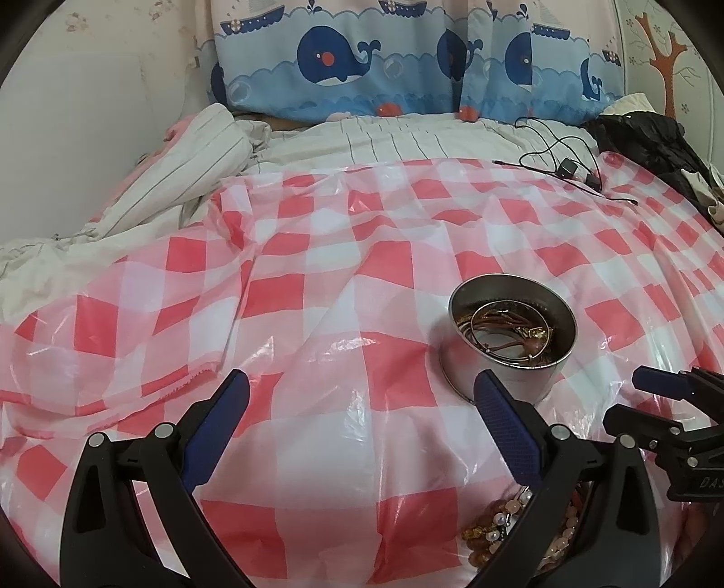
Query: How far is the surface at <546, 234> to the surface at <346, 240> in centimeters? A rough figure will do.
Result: Somewhere around 26 cm.
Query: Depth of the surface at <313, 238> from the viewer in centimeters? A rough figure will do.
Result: Roughly 34 cm.
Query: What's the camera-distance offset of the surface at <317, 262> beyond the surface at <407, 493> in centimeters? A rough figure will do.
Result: Close to 16 cm.
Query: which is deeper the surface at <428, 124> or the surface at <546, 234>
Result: The farther one is the surface at <428, 124>.
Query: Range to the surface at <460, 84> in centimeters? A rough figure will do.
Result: About 68 cm from the camera.
